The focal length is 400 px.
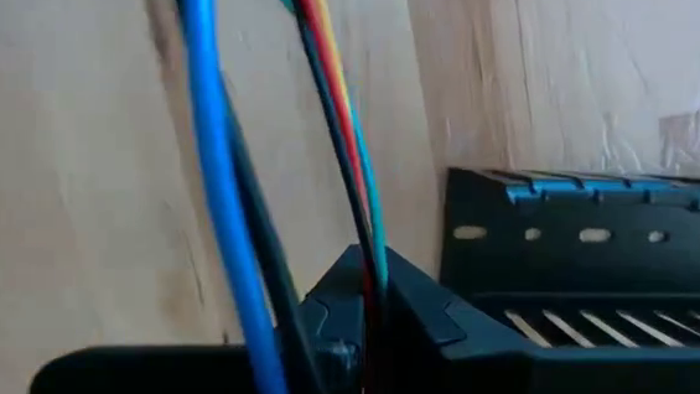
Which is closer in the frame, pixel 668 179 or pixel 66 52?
pixel 66 52

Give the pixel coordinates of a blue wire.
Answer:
(216, 183)

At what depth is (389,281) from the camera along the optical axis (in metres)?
0.083

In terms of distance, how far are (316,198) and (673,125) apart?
13.5 cm

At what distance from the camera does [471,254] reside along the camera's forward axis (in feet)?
0.490

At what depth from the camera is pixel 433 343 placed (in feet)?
0.196

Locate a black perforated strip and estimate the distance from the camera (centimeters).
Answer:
[580, 280], 15.4 centimeters

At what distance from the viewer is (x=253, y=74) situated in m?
0.134

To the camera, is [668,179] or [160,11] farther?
[668,179]

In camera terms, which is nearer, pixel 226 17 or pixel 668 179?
pixel 226 17

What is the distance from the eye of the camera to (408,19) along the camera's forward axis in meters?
0.136

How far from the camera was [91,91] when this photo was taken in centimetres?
12.9

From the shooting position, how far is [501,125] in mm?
145

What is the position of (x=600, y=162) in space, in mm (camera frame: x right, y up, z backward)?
(93, 13, -151)

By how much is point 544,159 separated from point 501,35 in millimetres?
47

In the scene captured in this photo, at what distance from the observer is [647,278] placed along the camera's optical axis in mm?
155

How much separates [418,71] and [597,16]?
0.067 metres

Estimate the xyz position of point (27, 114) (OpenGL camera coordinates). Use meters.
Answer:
(-0.108, 0.028, -0.129)

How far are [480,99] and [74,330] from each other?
0.553 feet
